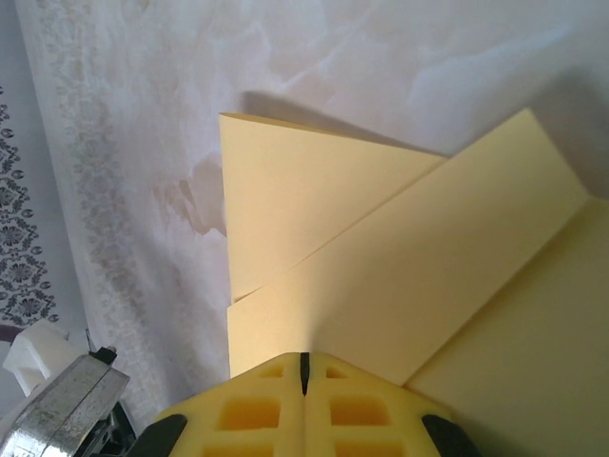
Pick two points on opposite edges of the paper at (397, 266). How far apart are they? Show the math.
Physical span ≈ 2.6 cm
Edges: (364, 217), (447, 340)
Span in pixels = √((447 - 364)² + (340 - 217)²) = 148 px
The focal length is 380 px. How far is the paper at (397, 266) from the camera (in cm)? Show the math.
Distance from the camera = focal length × physical span / span in pixels = 380 × 2.6 / 148 = 6.7 cm
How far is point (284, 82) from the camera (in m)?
0.084
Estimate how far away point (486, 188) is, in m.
0.053
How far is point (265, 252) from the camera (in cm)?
10.1
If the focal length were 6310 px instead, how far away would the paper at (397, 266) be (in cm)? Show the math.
Distance from the camera = focal length × physical span / span in pixels = 6310 × 2.6 / 148 = 110.9 cm
